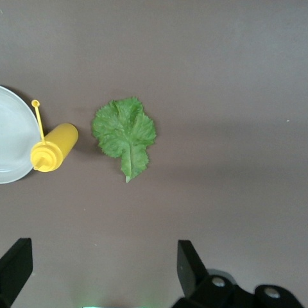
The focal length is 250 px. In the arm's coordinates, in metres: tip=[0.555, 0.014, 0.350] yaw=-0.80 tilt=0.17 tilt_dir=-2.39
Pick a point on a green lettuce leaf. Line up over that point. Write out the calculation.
Green lettuce leaf: at (126, 132)
Going straight down, the gripper lands at: (116, 139)
Offset right in the picture ≈ 0.019 m
Offset up in the picture ≈ 0.012 m
Picture right, in the arm's axes = (cos(yaw), sin(yaw)) = (cos(-0.80), sin(-0.80)) = (0.697, -0.717)
Picture up, in the arm's axes = (-sin(yaw), cos(yaw)) = (0.717, 0.697)
Move = offset right × picture right + offset up × picture up = 0.019 × (0.697, -0.717) + 0.012 × (0.717, 0.697) = (0.022, -0.005) m
Goal = tip + move = (0.555, 0.014) + (0.022, -0.005) = (0.577, 0.009) m
Distance to move = √(0.022² + (-0.005)²) = 0.023 m
Lined up to begin with (within 0.02 m)? 0.023 ≥ 0.02, so no
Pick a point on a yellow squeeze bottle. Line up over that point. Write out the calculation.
Yellow squeeze bottle: at (54, 148)
Going straight down, the gripper lands at: (116, 139)
Offset right in the picture ≈ -0.086 m
Offset up in the picture ≈ 0.014 m, after correcting for the viewing angle (in raw pixels, the point is below the landing spot)
Picture right, in the arm's axes = (cos(yaw), sin(yaw)) = (cos(-0.80), sin(-0.80)) = (0.697, -0.717)
Picture up, in the arm's axes = (-sin(yaw), cos(yaw)) = (0.717, 0.697)
Move = offset right × picture right + offset up × picture up = -0.086 × (0.697, -0.717) + 0.014 × (0.717, 0.697) = (-0.050, 0.071) m
Goal = tip + move = (0.555, 0.014) + (-0.050, 0.071) = (0.505, 0.085) m
Distance to move = √((-0.050)² + 0.071²) = 0.087 m
Lined up to begin with (within 0.02 m)? 0.087 ≥ 0.02, so no
